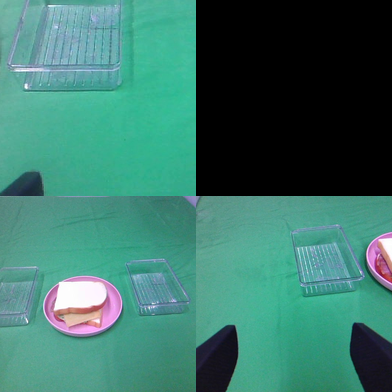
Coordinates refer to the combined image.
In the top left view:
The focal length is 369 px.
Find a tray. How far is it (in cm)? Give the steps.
Position in the image: (72, 30)
Edges: (16, 33), (121, 32)
Span in pixels = sqrt((121 - 16)^2 + (33 - 32)^2) = 105 px
Actual span ≈ 14.3 cm
Depth = focal length * actual span / span in pixels = 369 * 14.3 / 105 = 50.3 cm
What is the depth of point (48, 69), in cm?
43.9
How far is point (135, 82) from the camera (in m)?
0.475
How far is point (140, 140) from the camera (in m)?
0.419
